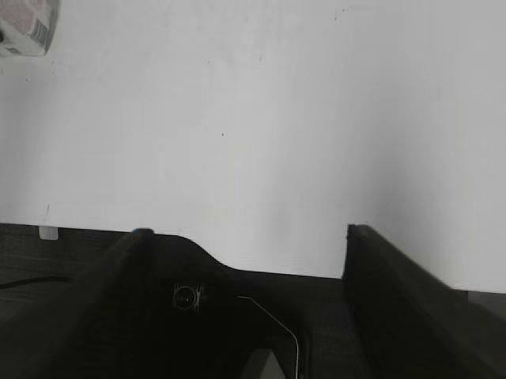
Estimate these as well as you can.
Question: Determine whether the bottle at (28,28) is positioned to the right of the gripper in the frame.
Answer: no

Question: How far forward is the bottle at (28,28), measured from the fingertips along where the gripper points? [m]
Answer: 0.288 m ahead.

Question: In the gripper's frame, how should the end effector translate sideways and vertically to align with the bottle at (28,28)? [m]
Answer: You'd move 0.198 m left and 0.047 m up.

